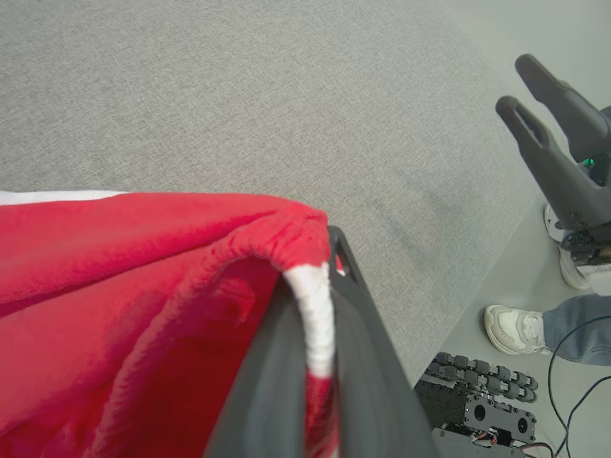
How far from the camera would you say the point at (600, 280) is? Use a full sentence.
The point at (600, 280) is at a depth of 6.2 inches.

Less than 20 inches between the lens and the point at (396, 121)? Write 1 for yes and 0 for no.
1

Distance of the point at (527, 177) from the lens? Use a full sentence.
From the viewpoint of this photo, the point at (527, 177) is 15.1 inches away.

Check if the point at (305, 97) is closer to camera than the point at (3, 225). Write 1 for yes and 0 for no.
0

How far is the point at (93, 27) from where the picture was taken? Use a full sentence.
The camera is separated from the point at (93, 27) by 9.2 inches.

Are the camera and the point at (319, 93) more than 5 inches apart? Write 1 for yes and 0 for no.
1

